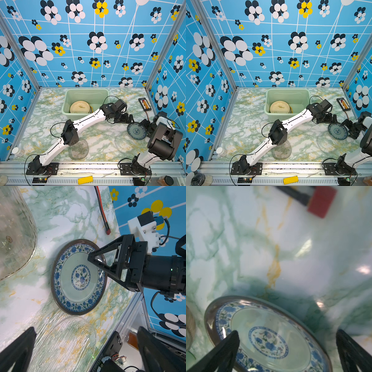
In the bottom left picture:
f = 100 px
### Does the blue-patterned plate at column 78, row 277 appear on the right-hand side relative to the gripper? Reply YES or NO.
NO

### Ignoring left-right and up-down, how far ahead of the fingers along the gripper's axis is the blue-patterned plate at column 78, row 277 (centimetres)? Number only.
14.1

